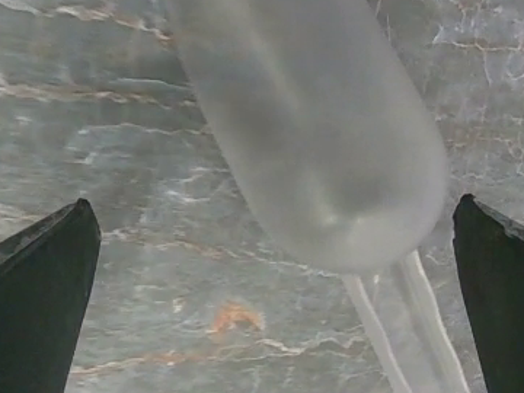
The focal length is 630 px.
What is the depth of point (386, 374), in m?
0.25
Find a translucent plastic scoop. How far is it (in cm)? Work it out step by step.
Pixel: (323, 130)
Opposite edges: (264, 227), (437, 131)
Span in pixels = √((437 - 264)² + (227 - 131)²) = 198 px
Physical span ≈ 5.9 cm
Depth = focal length · physical span / span in pixels = 630 · 5.9 / 198 = 18.8 cm
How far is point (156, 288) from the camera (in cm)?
19.6
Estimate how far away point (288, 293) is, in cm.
21.7
